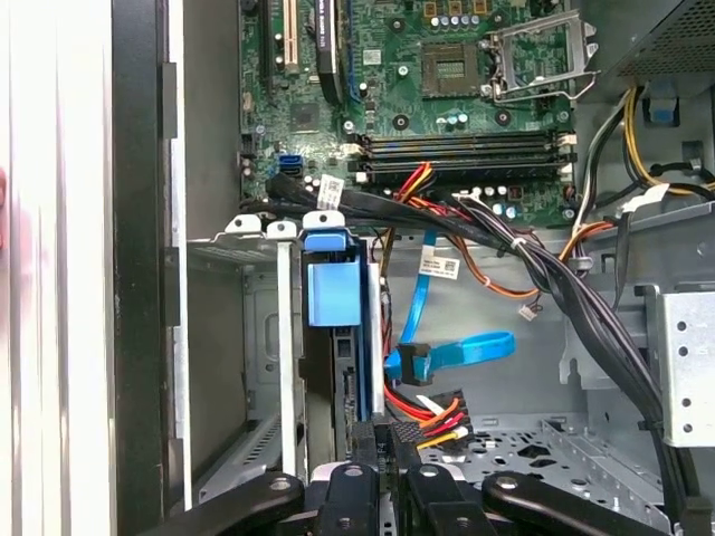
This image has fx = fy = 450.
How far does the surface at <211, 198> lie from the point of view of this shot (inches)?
10.4 inches.
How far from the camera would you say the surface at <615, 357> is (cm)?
20.6 centimetres.
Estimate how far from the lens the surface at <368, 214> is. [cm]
25.7 centimetres.
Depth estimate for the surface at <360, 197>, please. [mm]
252 millimetres.
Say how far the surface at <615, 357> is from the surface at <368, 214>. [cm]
14.5 centimetres.
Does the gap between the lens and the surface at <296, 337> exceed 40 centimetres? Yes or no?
No.
